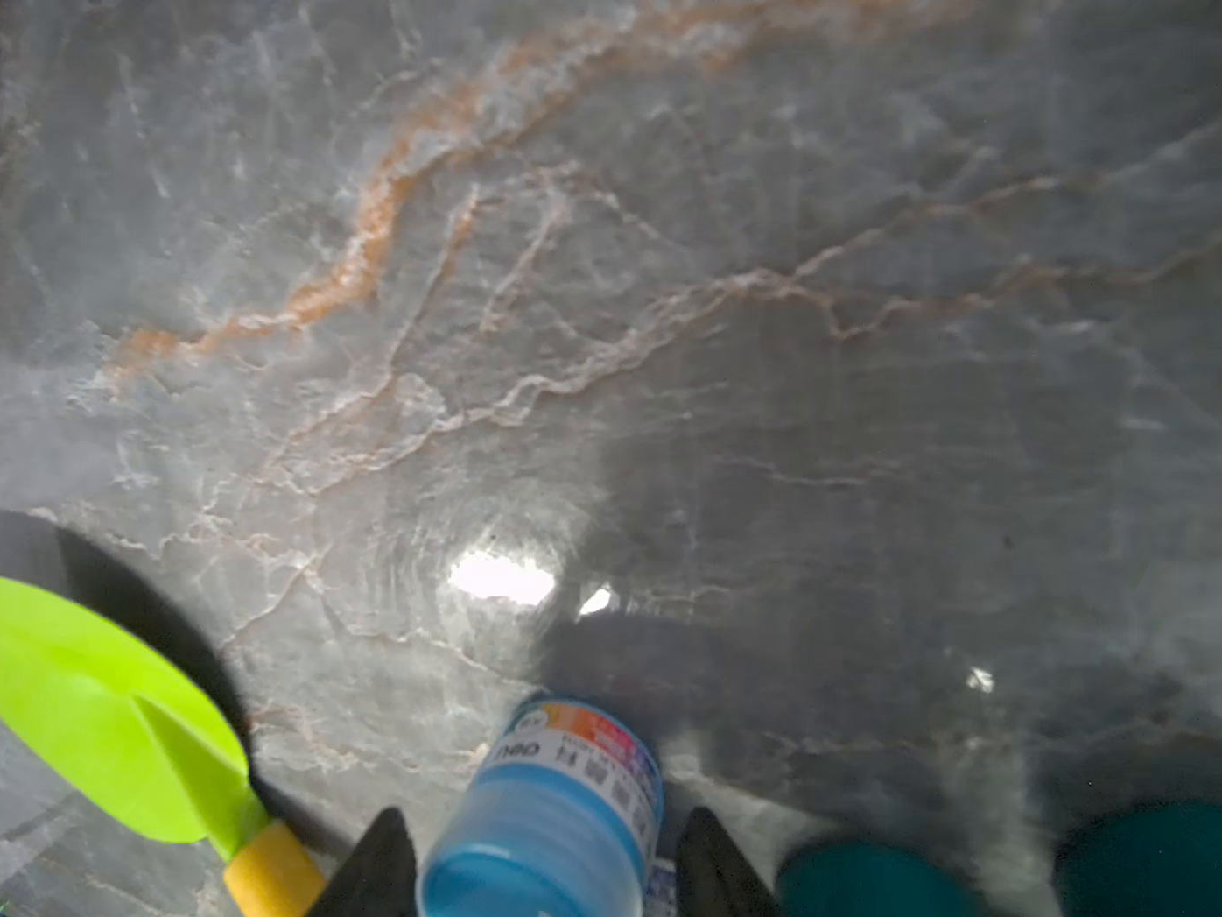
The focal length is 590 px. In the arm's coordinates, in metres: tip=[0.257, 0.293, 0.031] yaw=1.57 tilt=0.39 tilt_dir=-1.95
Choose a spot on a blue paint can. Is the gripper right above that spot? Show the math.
Blue paint can: at (541, 892)
Going straight down, the gripper lands at: (542, 848)
Offset right in the image ≈ 0.004 m
Offset up in the image ≈ 0.004 m
Image right, in the arm's axes = (cos(yaw), sin(yaw)) = (cos(1.57), sin(1.57)) = (0.001, 1.000)
Image up, in the arm's axes = (-sin(yaw), cos(yaw)) = (-1.000, 0.001)
Move = offset right × image right + offset up × image up = 0.004 × (0.001, 1.000) + 0.004 × (-1.000, 0.001) = (-0.004, 0.004) m
Goal = tip + move = (0.257, 0.293) + (-0.004, 0.004) = (0.253, 0.297) m
Distance to move = √((-0.004)² + 0.004²) = 0.006 m
Lined up (within 0.02 m)? 0.006 < 0.02, so yes
